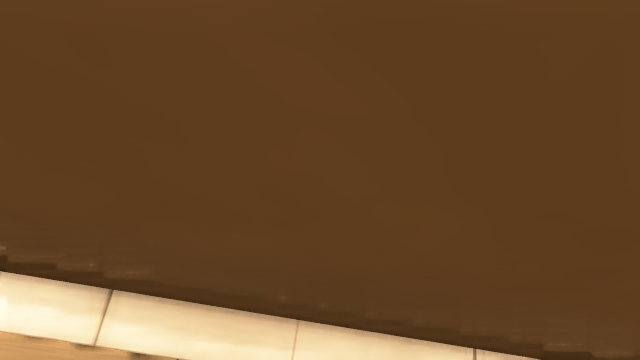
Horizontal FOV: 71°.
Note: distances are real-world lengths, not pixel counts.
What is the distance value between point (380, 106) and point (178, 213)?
20.8 cm

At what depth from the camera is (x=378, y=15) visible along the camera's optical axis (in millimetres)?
123

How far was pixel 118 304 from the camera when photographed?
821mm

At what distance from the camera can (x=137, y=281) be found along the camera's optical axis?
0.681 metres

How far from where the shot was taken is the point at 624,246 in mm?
256

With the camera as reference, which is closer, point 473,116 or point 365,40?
point 365,40

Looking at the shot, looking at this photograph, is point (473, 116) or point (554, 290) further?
point (554, 290)

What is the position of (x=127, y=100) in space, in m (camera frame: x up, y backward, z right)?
(0.033, -0.185, -0.079)

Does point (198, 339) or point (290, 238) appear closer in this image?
point (290, 238)

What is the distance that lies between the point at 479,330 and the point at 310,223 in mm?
452

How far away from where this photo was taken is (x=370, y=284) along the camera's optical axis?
454mm

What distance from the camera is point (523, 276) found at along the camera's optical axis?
34.4 cm

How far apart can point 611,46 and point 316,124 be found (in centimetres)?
10.1

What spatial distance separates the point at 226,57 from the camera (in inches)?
5.87

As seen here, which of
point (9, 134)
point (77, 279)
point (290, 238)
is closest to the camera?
point (9, 134)

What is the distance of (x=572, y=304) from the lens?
16.02 inches

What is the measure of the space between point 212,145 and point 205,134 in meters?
0.010

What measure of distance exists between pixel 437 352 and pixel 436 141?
0.785 meters

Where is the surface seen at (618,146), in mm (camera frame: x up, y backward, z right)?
(12, -164, 110)

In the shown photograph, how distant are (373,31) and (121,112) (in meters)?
0.122

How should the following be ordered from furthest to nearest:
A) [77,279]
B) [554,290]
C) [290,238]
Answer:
1. [77,279]
2. [554,290]
3. [290,238]

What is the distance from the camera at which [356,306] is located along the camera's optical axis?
0.598 m

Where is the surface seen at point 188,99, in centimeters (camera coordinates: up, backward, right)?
(3.2, -17.7, -5.2)
